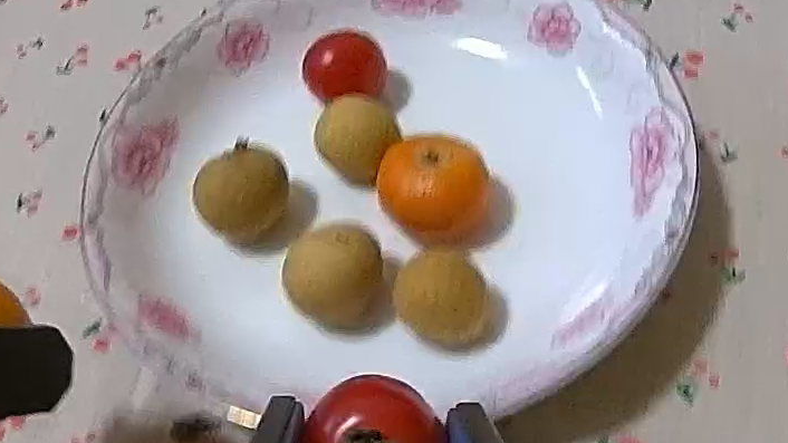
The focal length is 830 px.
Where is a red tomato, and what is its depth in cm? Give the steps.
Pixel: (344, 64)
Edges: (302, 70), (386, 60)
Size in pixels = √((386 - 302)² + (70 - 60)²) = 85 px
Actual size ≈ 2.9 cm
Depth = focal length × actual size / size in pixels = 830 × 2.9 / 85 = 28.3 cm
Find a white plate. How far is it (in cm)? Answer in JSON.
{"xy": [654, 212], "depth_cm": 22.5}
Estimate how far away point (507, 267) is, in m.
0.24
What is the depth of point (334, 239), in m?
0.23
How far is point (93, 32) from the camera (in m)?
0.36
